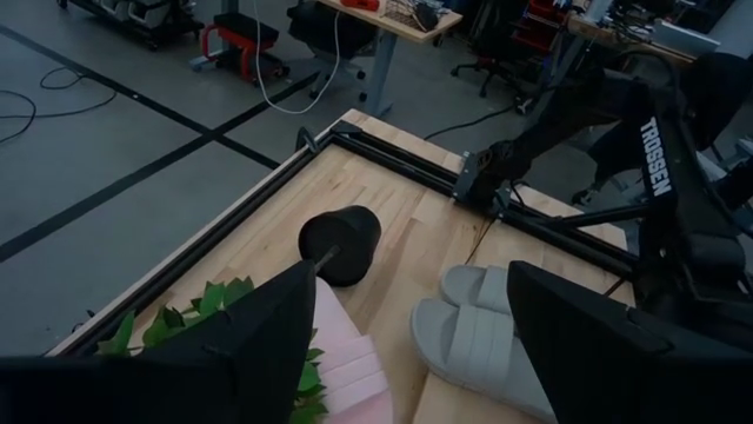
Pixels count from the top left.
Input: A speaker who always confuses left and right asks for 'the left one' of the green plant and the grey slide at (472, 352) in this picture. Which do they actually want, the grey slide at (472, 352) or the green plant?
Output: The grey slide.
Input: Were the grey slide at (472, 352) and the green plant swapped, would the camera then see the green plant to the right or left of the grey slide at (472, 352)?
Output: Right.
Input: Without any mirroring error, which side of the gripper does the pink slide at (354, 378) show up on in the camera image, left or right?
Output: Left.
